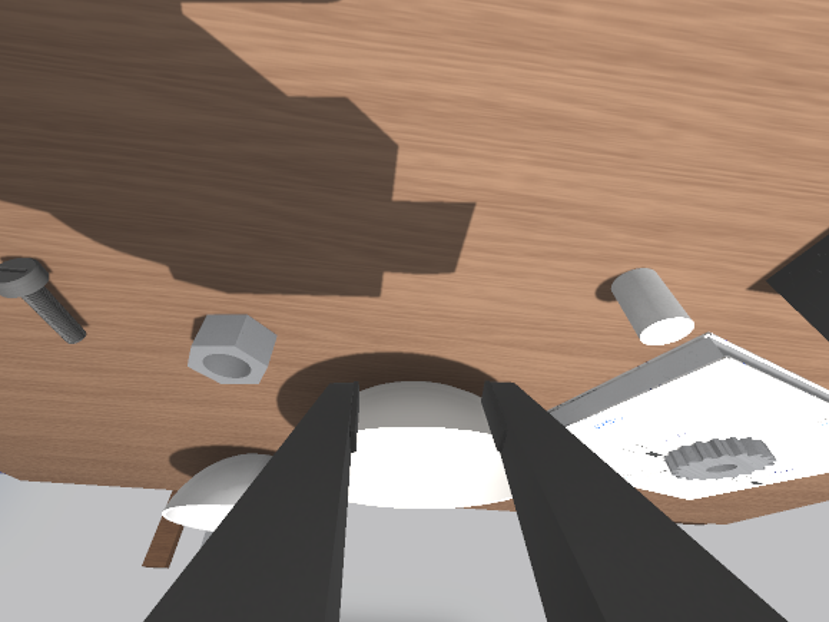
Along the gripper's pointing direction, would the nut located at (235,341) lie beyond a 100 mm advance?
No

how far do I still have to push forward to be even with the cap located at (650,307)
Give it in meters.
0.034 m

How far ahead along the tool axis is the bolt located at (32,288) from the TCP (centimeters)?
5.0 cm

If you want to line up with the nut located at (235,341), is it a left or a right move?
Left

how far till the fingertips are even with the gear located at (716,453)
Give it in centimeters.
6.4 cm

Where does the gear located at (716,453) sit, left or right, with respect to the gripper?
Right

